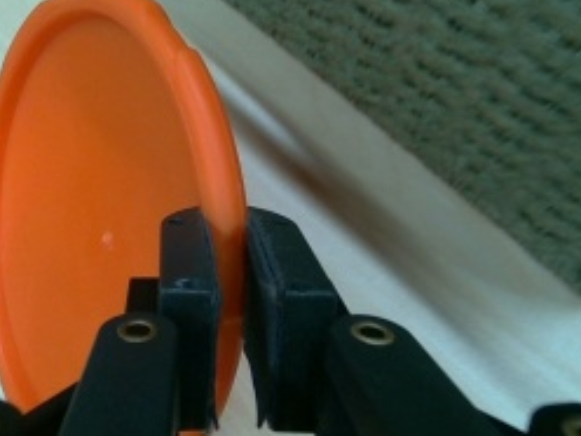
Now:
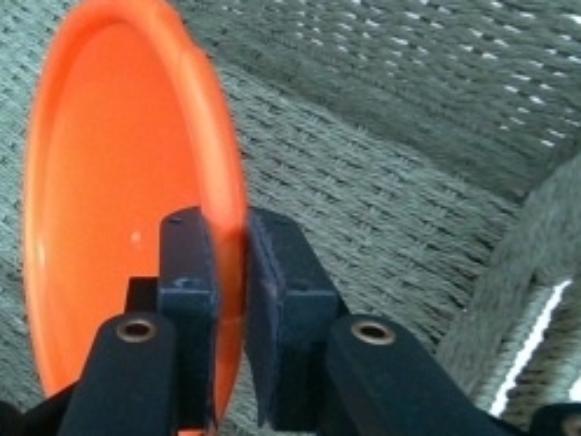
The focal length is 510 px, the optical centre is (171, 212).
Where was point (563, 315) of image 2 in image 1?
out of view
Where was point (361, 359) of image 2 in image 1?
on the gripper
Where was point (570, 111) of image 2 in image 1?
out of view
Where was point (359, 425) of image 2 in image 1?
on the gripper
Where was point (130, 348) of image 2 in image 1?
on the gripper
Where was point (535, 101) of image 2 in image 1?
out of view
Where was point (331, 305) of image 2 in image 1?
on the gripper
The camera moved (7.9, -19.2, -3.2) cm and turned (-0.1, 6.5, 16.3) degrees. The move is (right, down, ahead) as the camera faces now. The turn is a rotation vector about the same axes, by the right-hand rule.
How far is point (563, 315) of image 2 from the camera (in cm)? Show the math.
In image 1: out of view, so can't triangulate
Depth by eye ~ 14.3 cm
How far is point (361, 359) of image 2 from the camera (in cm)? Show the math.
In image 1: it moves with the camera, so can't triangulate
Depth by eye ~ 6.4 cm
